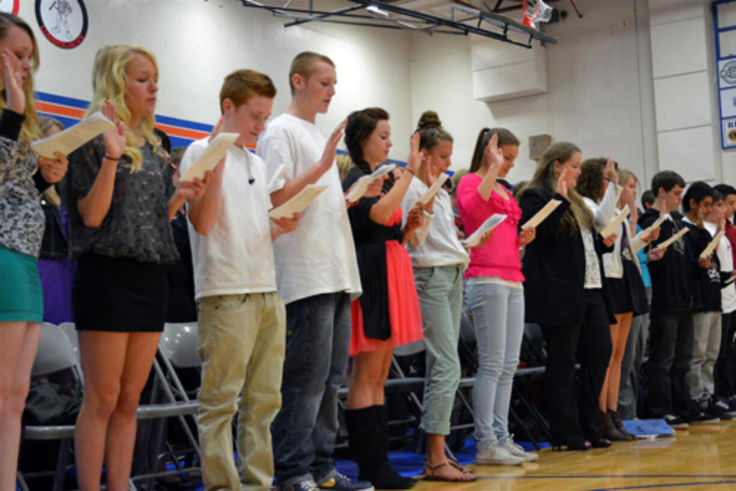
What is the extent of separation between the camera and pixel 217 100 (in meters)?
8.39

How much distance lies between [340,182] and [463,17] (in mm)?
7959

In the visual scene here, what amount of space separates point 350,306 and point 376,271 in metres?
0.27

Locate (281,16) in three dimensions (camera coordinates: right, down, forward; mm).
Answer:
(-974, -2569, 9438)

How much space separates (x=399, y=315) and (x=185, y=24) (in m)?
6.02

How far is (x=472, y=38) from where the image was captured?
1111 cm

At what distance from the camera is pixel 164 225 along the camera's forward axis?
2.36m

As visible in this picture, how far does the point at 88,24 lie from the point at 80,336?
577 cm

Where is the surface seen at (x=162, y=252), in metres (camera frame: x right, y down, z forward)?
(-0.57, 0.02, 2.31)

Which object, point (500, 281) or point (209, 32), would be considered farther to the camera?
point (209, 32)

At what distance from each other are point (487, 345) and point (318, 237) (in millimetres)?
1321

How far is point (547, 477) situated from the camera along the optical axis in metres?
3.38

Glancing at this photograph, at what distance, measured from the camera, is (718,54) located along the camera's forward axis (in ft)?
31.5

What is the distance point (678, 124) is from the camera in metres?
9.68

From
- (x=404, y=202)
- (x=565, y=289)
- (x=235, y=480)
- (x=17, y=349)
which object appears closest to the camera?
(x=17, y=349)

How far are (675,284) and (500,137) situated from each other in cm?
221

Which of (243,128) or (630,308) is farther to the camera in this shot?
(630,308)

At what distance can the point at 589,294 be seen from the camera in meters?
4.44

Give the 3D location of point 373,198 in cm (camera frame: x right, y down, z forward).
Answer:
(2, -18, 319)

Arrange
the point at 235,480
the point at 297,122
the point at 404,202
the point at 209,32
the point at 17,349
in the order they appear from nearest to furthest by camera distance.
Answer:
the point at 17,349 → the point at 235,480 → the point at 297,122 → the point at 404,202 → the point at 209,32

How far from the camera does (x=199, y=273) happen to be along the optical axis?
99.1 inches

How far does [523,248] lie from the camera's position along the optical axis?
5.75 m

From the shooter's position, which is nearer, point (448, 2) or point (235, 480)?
point (235, 480)
